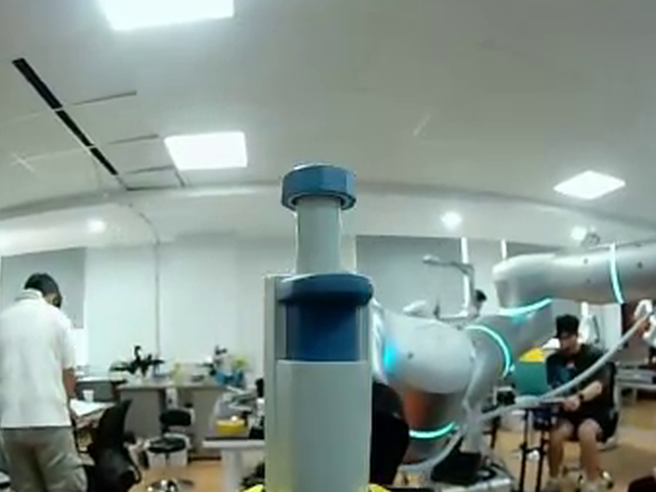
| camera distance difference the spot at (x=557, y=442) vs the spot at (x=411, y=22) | 0.35 meters |
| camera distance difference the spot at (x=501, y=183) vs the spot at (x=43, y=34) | 2.58 meters |
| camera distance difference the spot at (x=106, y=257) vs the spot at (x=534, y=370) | 2.68 meters |
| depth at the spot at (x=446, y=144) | 3.26 meters |
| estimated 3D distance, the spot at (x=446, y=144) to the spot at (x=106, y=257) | 4.42 meters |
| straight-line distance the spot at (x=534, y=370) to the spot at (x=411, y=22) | 2.18 meters |
